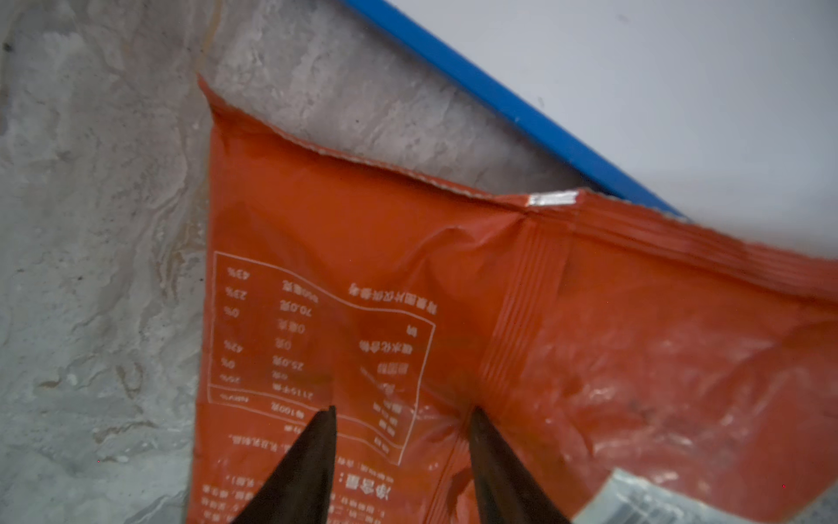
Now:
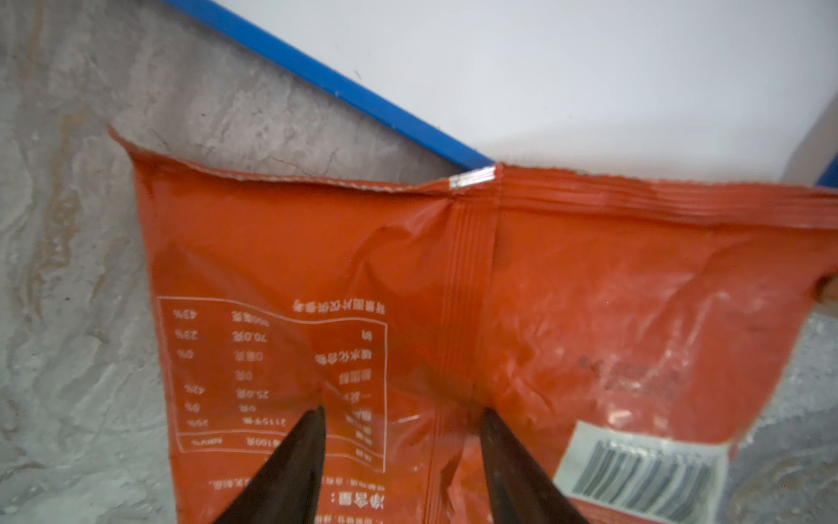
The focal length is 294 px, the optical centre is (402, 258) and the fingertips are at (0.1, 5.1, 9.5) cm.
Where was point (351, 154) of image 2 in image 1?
[500, 176]
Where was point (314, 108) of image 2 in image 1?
[470, 126]
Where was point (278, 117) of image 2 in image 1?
[432, 131]
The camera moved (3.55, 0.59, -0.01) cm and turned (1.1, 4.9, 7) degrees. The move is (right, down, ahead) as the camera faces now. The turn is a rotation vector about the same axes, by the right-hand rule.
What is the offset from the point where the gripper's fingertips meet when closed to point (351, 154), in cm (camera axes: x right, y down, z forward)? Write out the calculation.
Match in image 1: (500, 176)
Lens distortion: small
With the camera's turn undone = (500, 176) rotated by (-1.1, -4.9, -7) degrees = (462, 174)
Parallax in x = 462 - 351 = 111 px
Pixels from centre = 462 - 402 = 60 px
Depth = (focal length * move right - pixels from centre * move ahead) / parallax = (294 * 3.55 - 60 * (-0.01)) / 111 = (1043.7 - (-0.6)) / 111 = 1044.3 / 111 = 9.4 cm
Right of the camera: about -1.6 cm
Down from the camera: about -3.1 cm
Offset = (right, down, depth) - fingertips = (-1.6, -3.1, 9.4) - (0.1, 5.1, 9.5) = (-1.7, -8.2, -0.1) cm
Would the fingertips close on that exact spot? no
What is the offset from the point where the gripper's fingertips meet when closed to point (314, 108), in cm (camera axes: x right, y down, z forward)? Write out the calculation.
Match in image 1: (470, 126)
Lens distortion: small
With the camera's turn undone = (470, 126) rotated by (-1.1, -4.9, -7) degrees = (428, 129)
Parallax in x = 428 - 314 = 114 px
Pixels from centre = 428 - 402 = 26 px
Depth = (focal length * move right - pixels from centre * move ahead) / parallax = (294 * 3.55 - 26 * (-0.01)) / 114 = (1043.7 - (-0.26)) / 114 = 1043.96 / 114 = 9.2 cm
Right of the camera: about -2.7 cm
Down from the camera: about -4.3 cm
Offset = (right, down, depth) - fingertips = (-2.7, -4.3, 9.2) - (0.1, 5.1, 9.5) = (-2.8, -9.4, -0.3) cm
Would the fingertips close on that exact spot? no
